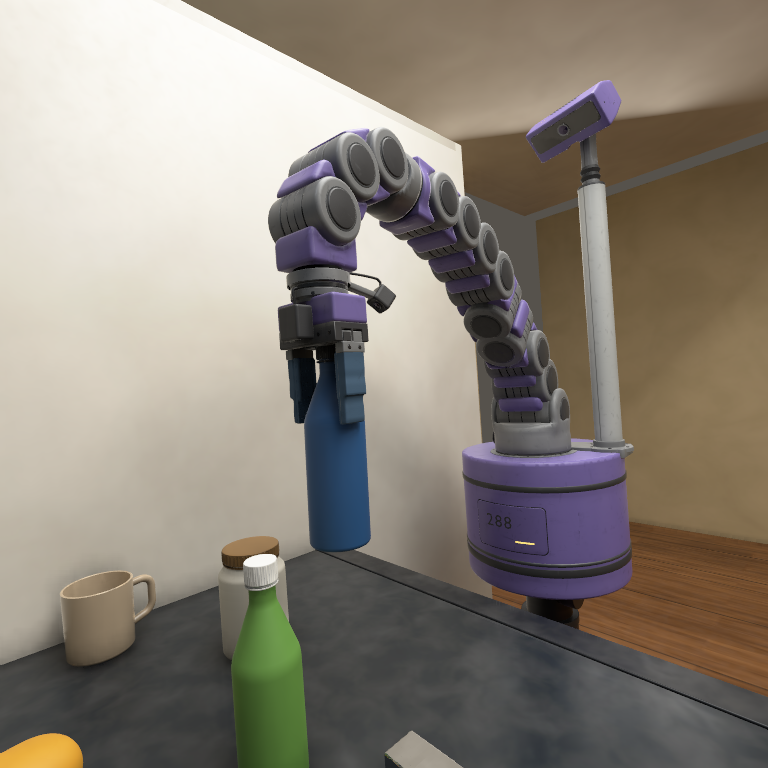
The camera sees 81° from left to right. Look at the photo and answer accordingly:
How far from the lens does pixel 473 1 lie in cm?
168.3

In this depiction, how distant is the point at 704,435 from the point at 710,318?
855mm

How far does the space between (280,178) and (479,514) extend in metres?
0.832

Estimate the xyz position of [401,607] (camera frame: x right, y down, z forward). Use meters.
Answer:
(0.028, 0.351, 0.698)

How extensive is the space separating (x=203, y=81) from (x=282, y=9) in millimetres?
1150

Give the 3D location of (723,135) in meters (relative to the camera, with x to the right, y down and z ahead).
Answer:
(2.151, -1.575, 2.814)

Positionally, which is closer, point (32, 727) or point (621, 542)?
point (32, 727)

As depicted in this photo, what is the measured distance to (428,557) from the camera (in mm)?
1221

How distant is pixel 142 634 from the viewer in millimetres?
671

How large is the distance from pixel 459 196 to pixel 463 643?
64.6 centimetres

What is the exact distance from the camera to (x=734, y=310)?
3109 mm

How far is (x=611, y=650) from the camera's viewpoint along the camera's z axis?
1.808 feet

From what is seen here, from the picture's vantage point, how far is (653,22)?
1847 millimetres

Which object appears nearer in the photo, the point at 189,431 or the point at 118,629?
the point at 118,629

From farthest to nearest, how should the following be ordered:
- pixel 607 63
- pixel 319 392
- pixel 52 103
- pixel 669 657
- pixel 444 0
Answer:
pixel 607 63
pixel 669 657
pixel 444 0
pixel 52 103
pixel 319 392

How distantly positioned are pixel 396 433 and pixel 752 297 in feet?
10.481

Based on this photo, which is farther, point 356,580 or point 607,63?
point 607,63

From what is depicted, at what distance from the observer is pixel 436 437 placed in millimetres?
1268

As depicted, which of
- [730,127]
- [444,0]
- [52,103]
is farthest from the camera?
[730,127]

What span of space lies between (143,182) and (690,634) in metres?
2.749

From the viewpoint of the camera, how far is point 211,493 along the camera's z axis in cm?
82.5

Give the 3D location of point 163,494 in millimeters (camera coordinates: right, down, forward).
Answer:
(-382, 191, 769)

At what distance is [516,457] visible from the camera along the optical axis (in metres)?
0.907
